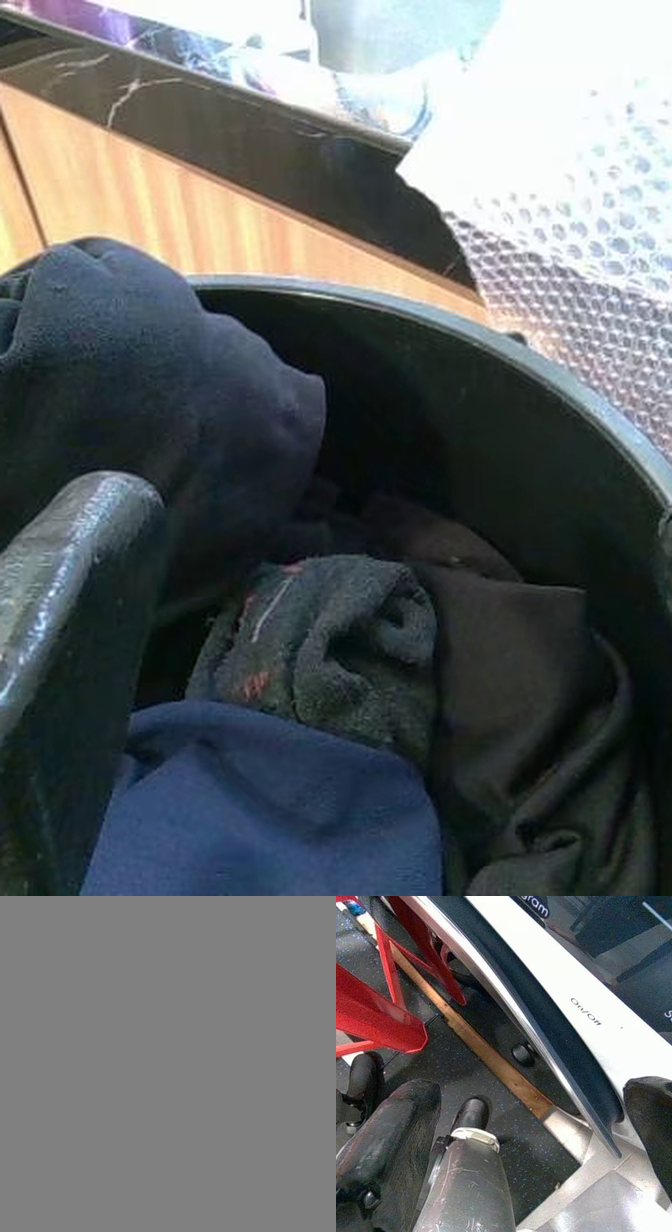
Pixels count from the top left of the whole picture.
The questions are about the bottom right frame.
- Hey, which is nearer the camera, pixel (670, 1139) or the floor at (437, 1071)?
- pixel (670, 1139)
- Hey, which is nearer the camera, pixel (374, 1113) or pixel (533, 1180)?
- pixel (374, 1113)
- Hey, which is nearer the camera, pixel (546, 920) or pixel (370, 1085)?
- pixel (546, 920)
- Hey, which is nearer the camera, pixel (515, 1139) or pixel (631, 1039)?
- pixel (631, 1039)
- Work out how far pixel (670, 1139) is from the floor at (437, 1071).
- approx. 0.612m
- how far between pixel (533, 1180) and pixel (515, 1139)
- approx. 0.106m
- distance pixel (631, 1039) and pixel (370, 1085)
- approx. 0.626m
